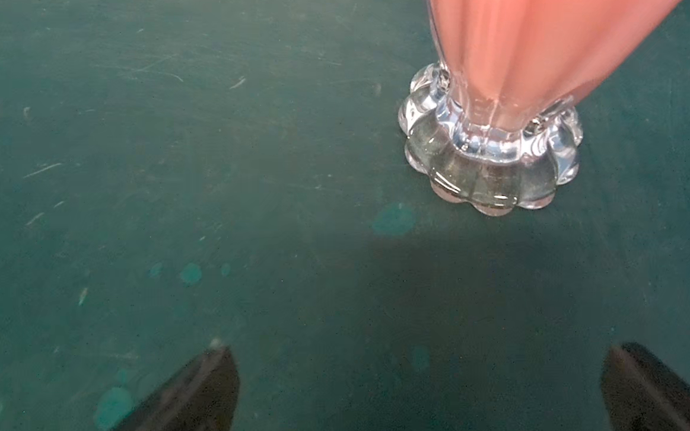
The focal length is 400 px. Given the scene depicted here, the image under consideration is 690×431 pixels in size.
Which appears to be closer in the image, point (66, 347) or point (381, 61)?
point (66, 347)

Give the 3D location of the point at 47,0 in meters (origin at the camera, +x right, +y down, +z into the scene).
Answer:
(-0.182, -0.126, 0.264)

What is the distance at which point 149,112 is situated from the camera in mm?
222

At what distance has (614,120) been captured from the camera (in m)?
0.20

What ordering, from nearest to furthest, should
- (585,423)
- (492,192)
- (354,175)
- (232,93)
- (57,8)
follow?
(585,423) → (492,192) → (354,175) → (232,93) → (57,8)

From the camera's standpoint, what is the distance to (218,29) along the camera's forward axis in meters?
0.24

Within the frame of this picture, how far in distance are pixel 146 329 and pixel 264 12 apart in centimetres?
17.7

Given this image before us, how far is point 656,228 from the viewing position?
17.2 centimetres

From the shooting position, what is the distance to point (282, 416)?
0.16 metres

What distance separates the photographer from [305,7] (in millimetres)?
250

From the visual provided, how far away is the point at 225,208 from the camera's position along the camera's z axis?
0.640 ft

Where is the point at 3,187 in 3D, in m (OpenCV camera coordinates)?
(-0.152, -0.014, 0.209)

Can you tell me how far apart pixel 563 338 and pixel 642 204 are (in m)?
0.08

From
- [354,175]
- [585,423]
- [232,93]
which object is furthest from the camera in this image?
[232,93]

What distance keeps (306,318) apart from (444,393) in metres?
0.06

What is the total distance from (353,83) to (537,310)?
143 millimetres

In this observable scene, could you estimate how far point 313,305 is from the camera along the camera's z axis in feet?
0.57

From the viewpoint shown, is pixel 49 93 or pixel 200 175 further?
pixel 49 93

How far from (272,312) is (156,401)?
0.265 feet

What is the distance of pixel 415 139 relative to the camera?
0.19 metres

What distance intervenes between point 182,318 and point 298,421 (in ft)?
0.19

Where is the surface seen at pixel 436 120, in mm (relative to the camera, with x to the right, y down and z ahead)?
(44, -42, 180)

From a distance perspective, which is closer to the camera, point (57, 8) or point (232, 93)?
point (232, 93)
